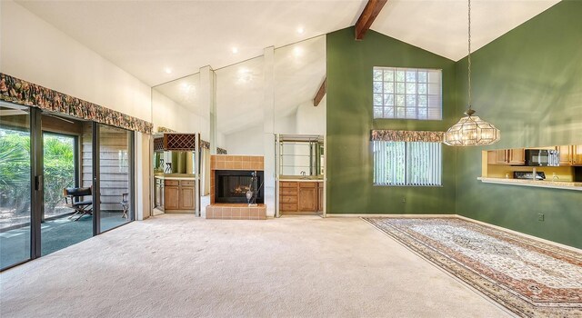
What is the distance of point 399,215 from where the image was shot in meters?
5.86

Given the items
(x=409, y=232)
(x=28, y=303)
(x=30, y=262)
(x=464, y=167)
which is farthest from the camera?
(x=464, y=167)

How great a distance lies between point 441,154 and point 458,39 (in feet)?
8.78

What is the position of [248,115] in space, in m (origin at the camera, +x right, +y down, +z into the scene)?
(-1.46, -1.49, 8.15)

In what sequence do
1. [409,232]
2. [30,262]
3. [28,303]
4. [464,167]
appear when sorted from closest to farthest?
[28,303] → [30,262] → [409,232] → [464,167]

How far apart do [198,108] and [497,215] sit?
7084 millimetres

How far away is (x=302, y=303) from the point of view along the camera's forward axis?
2168 millimetres

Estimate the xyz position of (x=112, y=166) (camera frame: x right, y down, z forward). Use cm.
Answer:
(-404, 17, 532)

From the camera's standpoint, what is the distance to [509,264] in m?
3.01

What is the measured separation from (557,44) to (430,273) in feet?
14.6

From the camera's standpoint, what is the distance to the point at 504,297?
7.45ft

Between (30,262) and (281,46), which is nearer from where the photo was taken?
(30,262)

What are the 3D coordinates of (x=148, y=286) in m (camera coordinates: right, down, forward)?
(-1.47, 1.32, 2.44)

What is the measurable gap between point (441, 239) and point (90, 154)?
6.62m

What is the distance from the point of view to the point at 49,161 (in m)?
3.95

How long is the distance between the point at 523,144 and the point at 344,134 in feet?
11.1

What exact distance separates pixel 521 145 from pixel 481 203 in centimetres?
148

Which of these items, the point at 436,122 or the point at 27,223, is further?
the point at 436,122

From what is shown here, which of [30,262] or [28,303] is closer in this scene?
[28,303]

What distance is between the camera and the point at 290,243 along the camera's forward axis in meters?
3.80

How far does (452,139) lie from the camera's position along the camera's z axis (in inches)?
153

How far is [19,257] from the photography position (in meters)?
3.06

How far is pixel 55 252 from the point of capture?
337 cm
